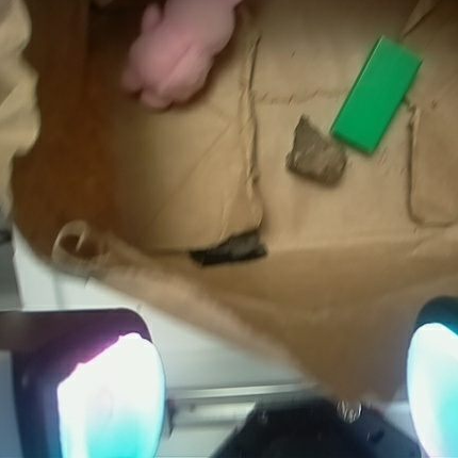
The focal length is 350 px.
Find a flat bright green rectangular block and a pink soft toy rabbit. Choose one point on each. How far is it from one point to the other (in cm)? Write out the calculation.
Flat bright green rectangular block: at (376, 93), depth ≈ 20.6 cm
Pink soft toy rabbit: at (185, 32), depth ≈ 18.2 cm
Offset across the image ≈ 11.0 cm
Depth offset = 20.6 - 18.2 = 2.4 cm
Total distance = √(offset across the image² + depth offset²) = √(11.0² + 2.4²) = 11.3 cm
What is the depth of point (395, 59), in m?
0.202
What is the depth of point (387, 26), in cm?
21.4
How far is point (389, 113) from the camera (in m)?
0.207
